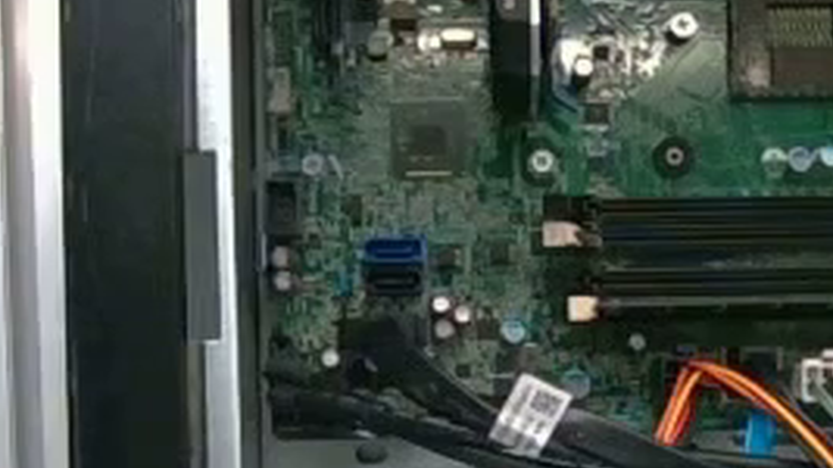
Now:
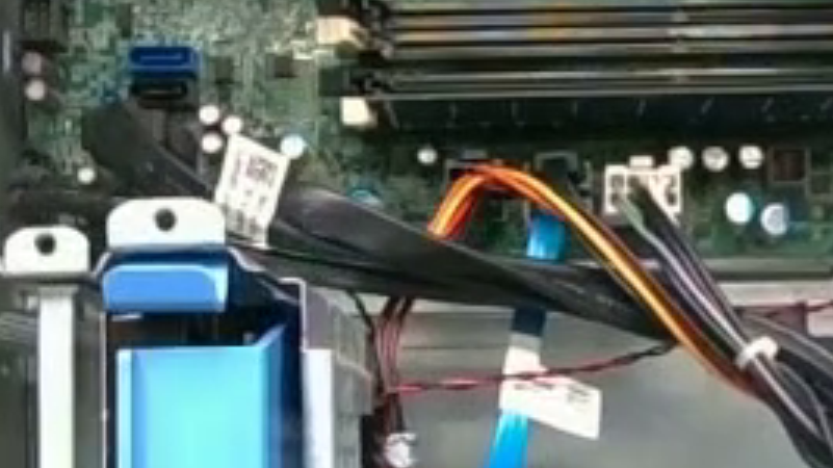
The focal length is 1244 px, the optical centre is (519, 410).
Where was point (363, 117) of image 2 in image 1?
[588, 314]
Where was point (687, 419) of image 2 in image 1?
out of view
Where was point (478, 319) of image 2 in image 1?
out of view
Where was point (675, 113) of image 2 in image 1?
out of view
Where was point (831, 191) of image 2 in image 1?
out of view
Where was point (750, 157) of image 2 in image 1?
out of view
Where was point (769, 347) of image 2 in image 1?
out of view
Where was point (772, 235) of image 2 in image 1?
out of view
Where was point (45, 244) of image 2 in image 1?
out of view
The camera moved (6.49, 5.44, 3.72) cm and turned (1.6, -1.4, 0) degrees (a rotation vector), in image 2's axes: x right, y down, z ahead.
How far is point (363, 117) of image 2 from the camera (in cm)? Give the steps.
In image 1: (588, 314)
Lens distortion: small
Corrected for the turn = (588, 314) rotated by (-1.6, 1.4, 0) degrees = (618, 349)
Disparity in x = 618 - 363 = 255 px
Pixels from centre = 618 - 519 = 99 px
Depth = (focal length × move right - pixels from centre × move ahead) / disparity = (1244 × 6.49 - 99 × 3.72) / 255 = (8073.56 - 368.28) / 255 = 7705.28 / 255 = 30.2 cm
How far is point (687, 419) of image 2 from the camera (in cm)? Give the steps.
In image 1: out of view, so can't triangulate
Depth by eye ≈ 34.1 cm
